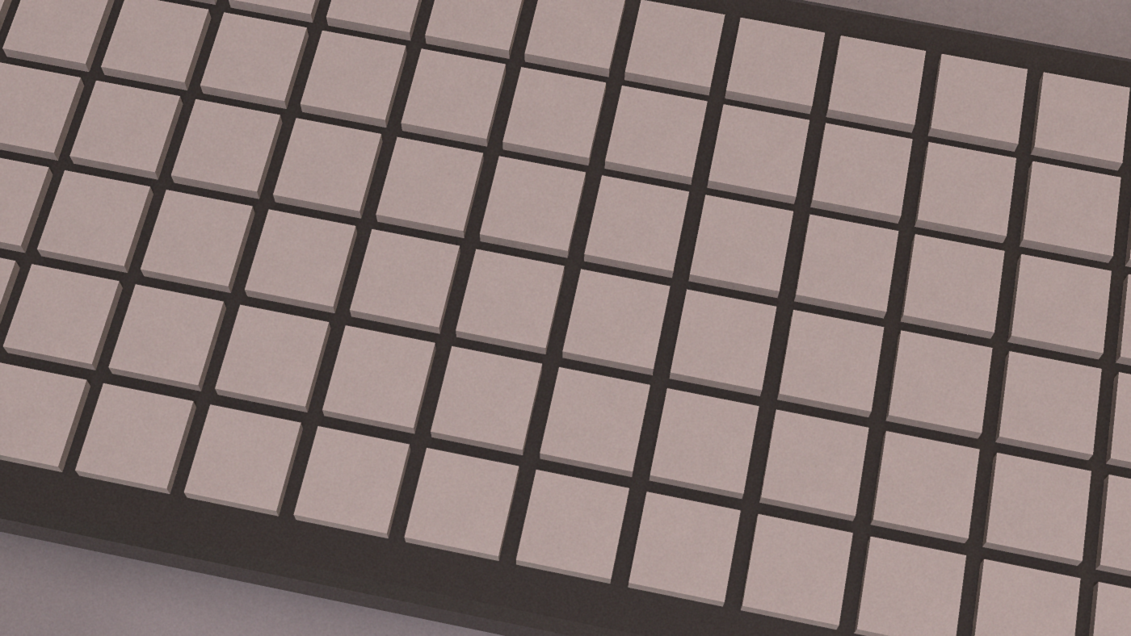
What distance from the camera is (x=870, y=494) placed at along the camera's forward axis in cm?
31.5

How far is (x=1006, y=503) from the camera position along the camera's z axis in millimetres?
311

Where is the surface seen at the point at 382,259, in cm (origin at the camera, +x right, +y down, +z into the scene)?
(-3.2, -1.0, 32.8)

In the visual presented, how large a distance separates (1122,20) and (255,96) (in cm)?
17.1

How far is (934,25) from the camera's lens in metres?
0.352

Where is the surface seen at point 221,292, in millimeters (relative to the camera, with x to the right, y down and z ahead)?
(-61, -5, 329)

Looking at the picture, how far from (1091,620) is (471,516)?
104mm

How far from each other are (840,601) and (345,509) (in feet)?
0.274

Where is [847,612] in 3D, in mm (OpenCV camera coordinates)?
(47, 49, 307)

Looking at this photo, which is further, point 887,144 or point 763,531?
point 887,144

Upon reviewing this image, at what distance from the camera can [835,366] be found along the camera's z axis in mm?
321

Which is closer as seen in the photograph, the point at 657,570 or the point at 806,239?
the point at 657,570

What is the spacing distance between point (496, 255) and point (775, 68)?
64 mm

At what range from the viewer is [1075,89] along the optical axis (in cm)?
34.3

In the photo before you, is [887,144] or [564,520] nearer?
[564,520]

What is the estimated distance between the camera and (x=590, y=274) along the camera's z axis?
327mm

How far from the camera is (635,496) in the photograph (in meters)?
0.315

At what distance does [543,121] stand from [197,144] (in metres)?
0.063

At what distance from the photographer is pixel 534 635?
1.025 ft

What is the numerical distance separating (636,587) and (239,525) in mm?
68

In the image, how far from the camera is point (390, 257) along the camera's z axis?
0.328 meters
